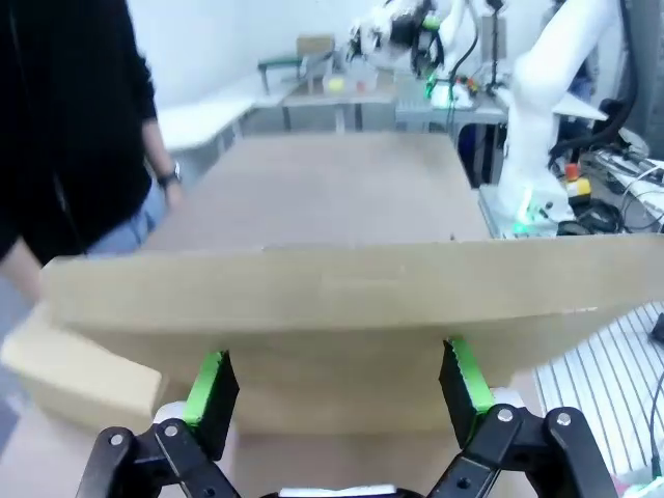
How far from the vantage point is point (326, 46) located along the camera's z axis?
2251 millimetres

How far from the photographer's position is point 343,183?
742mm

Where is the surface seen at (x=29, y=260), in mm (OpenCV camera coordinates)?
(-511, 11, 490)

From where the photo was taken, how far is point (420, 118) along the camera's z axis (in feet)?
5.606

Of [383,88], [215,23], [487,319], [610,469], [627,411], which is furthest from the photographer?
[215,23]

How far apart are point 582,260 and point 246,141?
1.021 metres

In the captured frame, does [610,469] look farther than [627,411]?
No

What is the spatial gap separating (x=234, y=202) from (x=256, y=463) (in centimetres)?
51.7

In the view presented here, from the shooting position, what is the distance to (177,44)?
95.81 inches

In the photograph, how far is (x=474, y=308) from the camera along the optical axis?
109 millimetres

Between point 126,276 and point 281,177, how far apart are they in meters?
0.692

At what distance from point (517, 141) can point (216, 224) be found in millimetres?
670

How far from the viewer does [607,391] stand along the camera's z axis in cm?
44.3

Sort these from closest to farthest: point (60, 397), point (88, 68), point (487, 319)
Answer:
point (487, 319) → point (60, 397) → point (88, 68)

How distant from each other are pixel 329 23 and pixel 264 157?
267.1cm

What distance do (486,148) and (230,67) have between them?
2401 mm

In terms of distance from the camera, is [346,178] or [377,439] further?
[346,178]

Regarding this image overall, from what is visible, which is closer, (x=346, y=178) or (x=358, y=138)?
(x=346, y=178)

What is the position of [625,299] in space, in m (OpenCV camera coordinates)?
(0.105, 0.016, 0.106)

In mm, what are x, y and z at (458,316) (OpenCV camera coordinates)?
(38, 19, 110)

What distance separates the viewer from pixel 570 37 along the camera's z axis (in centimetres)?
52.4

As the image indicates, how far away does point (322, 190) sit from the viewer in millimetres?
721

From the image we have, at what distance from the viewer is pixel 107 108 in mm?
551
